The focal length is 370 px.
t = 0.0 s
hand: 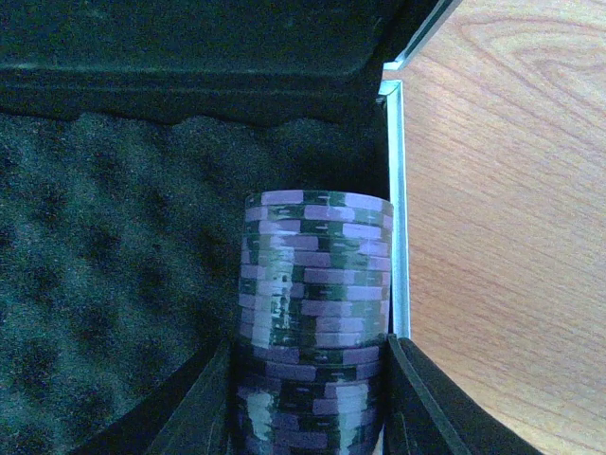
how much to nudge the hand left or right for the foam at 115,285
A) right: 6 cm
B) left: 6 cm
B) left: 6 cm

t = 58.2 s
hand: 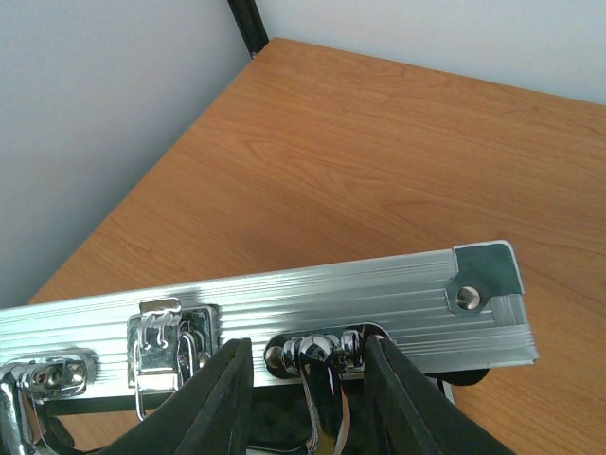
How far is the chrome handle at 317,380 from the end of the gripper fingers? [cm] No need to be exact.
3 cm

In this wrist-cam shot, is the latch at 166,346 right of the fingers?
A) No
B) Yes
A) No

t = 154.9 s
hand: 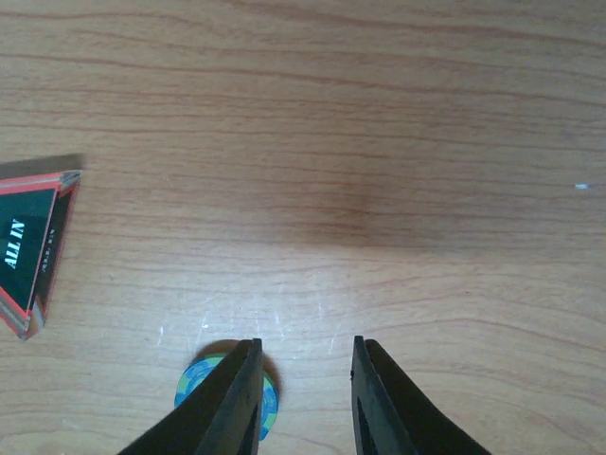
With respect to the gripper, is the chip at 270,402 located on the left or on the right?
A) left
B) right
A) left

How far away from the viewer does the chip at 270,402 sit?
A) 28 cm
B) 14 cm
B) 14 cm

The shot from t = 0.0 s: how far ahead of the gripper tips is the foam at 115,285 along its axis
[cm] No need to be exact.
2 cm

